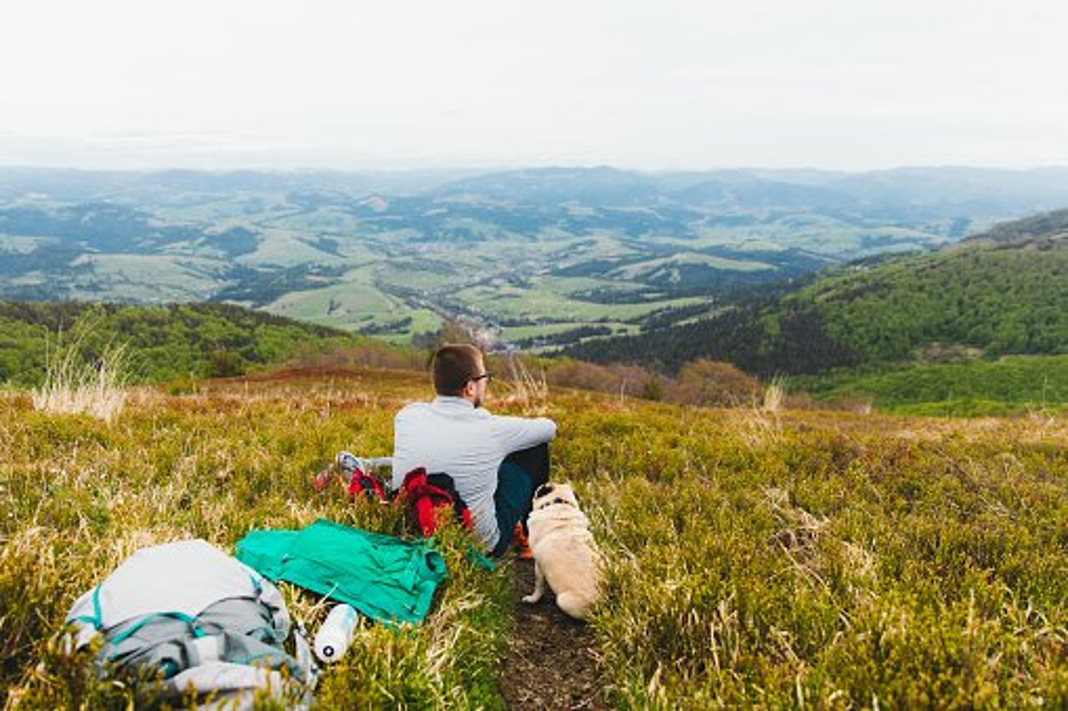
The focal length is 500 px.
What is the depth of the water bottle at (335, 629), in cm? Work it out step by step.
Opposite edges: (353, 607), (320, 660)
True size ≈ 35.8 cm
Apparent size = √((353 - 320)² + (660 - 607)²) = 62 px
Distance from the camera = focal length × true size / apparent size = 500 × 35.8 / 62 = 288.7 cm
